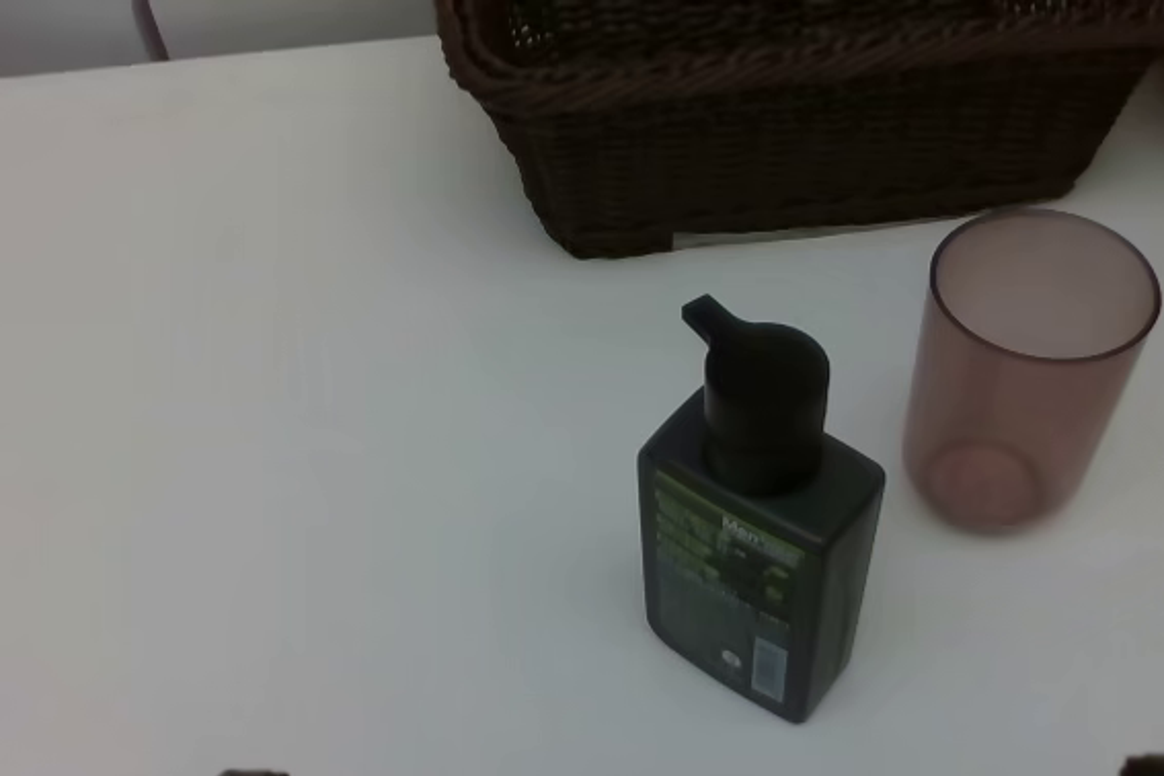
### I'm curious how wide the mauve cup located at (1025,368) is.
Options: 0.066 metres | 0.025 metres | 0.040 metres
0.066 metres

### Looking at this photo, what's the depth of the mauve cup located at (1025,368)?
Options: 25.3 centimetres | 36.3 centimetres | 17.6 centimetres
36.3 centimetres

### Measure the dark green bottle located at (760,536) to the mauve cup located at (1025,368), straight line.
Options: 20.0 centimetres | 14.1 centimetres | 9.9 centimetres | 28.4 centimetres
9.9 centimetres

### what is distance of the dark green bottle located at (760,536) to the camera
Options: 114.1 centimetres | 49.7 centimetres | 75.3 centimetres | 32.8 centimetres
32.8 centimetres

